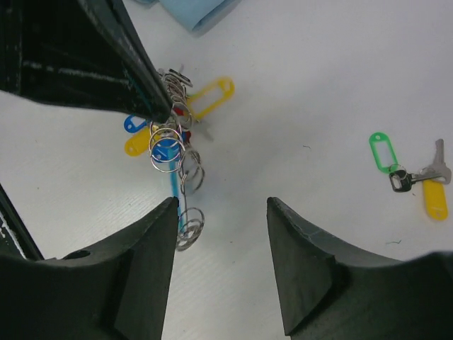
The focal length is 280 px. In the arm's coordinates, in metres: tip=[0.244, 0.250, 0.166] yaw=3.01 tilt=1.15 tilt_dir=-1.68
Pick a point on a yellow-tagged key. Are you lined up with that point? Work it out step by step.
Yellow-tagged key: at (433, 189)
Spot straight below the gripper: (228, 224)
Gap right in the image ≈ 0.219 m
Gap up in the image ≈ 0.035 m
Image right, in the arm's axes = (cos(yaw), sin(yaw)) = (cos(3.01), sin(3.01)) = (-0.991, 0.131)
Image up, in the arm's axes = (-sin(yaw), cos(yaw)) = (-0.131, -0.991)
Move = gap right × image right + gap up × image up = 0.219 × (-0.991, 0.131) + 0.035 × (-0.131, -0.991) = (-0.222, -0.006) m
New position = tip + move = (0.244, 0.250) + (-0.222, -0.006) = (0.022, 0.244) m
Distance to move = √((-0.222)² + (-0.006)²) = 0.222 m
Lined up (within 0.02 m)? 0.222 ≥ 0.02, so no
